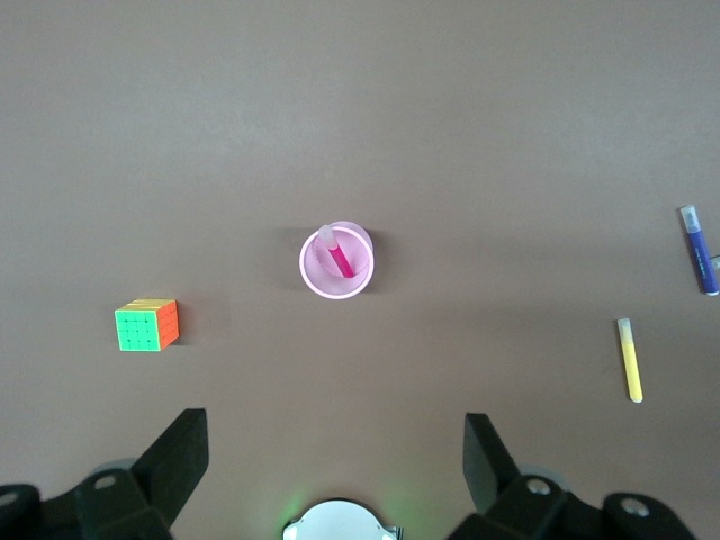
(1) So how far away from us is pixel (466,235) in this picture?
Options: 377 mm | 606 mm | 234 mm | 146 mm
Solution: 606 mm
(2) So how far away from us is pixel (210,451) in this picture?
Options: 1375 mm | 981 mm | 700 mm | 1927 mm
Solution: 700 mm
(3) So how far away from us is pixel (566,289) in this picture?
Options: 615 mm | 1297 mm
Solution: 615 mm
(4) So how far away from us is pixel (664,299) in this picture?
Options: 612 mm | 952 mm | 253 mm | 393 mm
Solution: 612 mm
